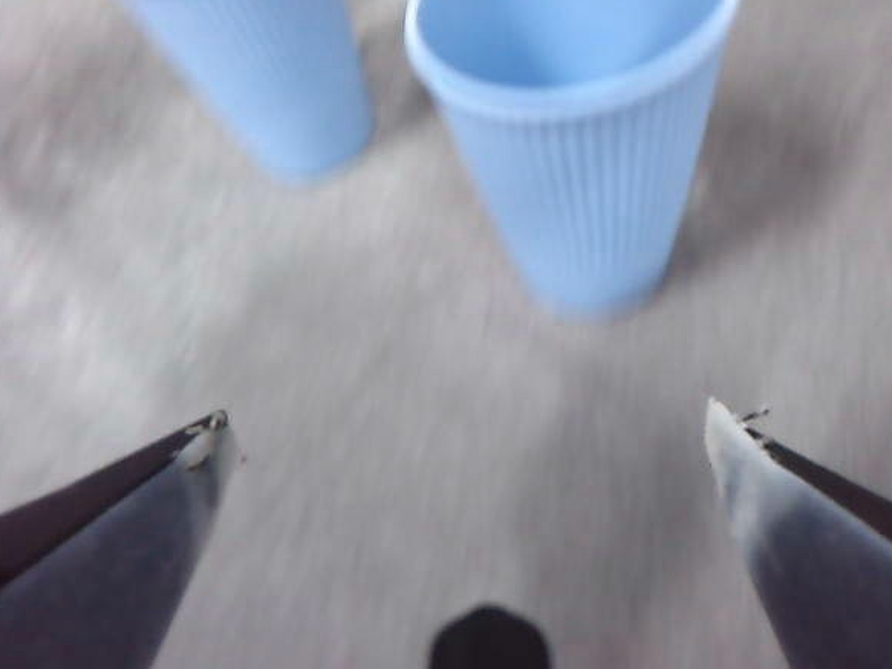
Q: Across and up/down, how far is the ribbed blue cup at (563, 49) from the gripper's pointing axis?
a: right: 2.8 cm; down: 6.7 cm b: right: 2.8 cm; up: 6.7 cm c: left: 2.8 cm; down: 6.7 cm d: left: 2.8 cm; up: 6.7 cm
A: b
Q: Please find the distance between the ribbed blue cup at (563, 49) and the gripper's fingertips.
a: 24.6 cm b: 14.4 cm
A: b
